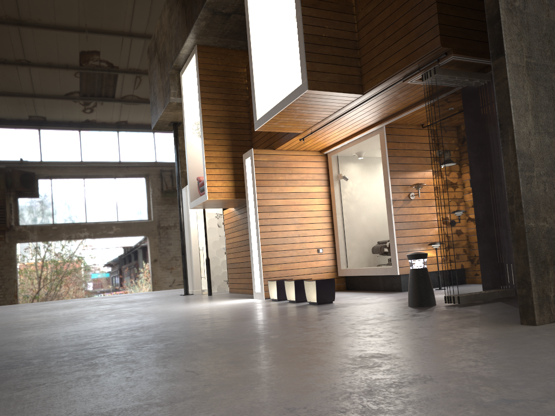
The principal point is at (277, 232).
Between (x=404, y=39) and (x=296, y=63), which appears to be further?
(x=296, y=63)

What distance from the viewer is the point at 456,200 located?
19.6 feet

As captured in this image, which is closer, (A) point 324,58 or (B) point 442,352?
(B) point 442,352

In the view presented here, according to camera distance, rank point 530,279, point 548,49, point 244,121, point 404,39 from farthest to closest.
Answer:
1. point 244,121
2. point 404,39
3. point 548,49
4. point 530,279

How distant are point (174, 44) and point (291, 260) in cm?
605

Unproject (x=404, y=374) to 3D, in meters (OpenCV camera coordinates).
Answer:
(0.72, 0.82, 2.74)

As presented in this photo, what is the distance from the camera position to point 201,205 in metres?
11.5

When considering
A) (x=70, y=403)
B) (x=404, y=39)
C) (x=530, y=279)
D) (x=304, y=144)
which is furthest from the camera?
(x=304, y=144)

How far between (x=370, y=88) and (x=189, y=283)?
30.4 ft

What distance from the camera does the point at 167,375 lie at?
324 cm

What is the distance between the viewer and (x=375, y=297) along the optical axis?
809 cm

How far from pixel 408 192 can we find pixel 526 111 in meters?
4.60

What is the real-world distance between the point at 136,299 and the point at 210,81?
262 inches

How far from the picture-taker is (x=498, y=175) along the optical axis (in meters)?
6.32

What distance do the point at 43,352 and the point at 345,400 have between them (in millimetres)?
3586

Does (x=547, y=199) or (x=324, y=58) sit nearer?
(x=547, y=199)

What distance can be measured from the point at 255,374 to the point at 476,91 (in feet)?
16.6

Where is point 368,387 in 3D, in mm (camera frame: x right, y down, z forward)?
(483, 821, 2540)

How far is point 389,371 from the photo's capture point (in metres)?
2.85

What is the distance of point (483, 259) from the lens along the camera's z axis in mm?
6070

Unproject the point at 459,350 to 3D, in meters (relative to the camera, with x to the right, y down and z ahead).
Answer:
(1.25, 0.81, 3.28)

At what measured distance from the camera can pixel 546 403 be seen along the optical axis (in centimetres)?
206

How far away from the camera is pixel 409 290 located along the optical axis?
621 cm
